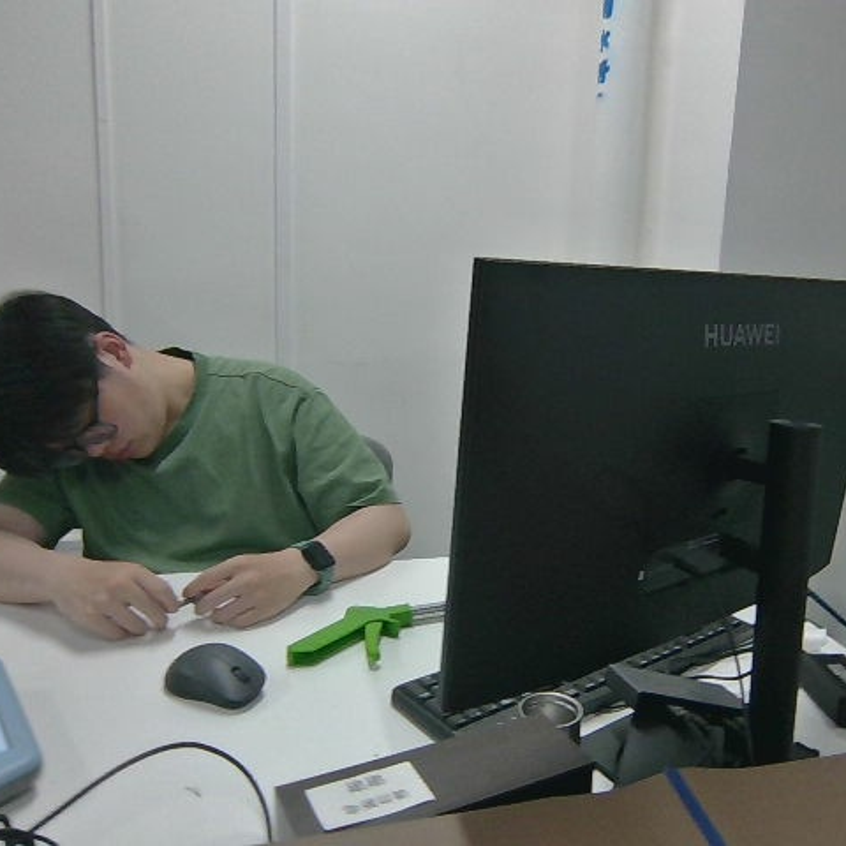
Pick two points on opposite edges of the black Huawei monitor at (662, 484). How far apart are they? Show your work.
Real span ≈ 30.9 cm
Edge pixels: (650, 645), (679, 272)
Span in the image = √((679 − 650)² + (645 − 272)²) = 374 px
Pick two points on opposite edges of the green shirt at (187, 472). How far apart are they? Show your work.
Real span ≈ 44.1 cm
Edge pixels: (45, 530), (337, 411)
Span in the image = √((337 − 45)² + (530 − 411)²) = 315 px
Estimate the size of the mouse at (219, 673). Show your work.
Real span ≈ 9.3 cm
Edge pixels: (174, 662), (261, 685)
Span in the image = √((261 − 174)² + (685 − 662)²) = 90 px
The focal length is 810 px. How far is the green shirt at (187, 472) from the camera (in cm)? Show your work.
Depth = focal length × real span / span in the image = 810 × 44.1 / 315 = 113.4 cm
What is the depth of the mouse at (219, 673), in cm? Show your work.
Depth = focal length × real span / span in the image = 810 × 9.3 / 90 = 83.7 cm
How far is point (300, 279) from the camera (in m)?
2.23
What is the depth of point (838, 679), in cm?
84.2
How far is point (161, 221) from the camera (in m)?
2.09
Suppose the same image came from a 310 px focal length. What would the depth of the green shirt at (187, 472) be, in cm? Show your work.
Depth = focal length × real span / span in the image = 310 × 44.1 / 315 = 43.4 cm
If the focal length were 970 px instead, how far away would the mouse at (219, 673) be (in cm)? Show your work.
Depth = focal length × real span / span in the image = 970 × 9.3 / 90 = 100.2 cm
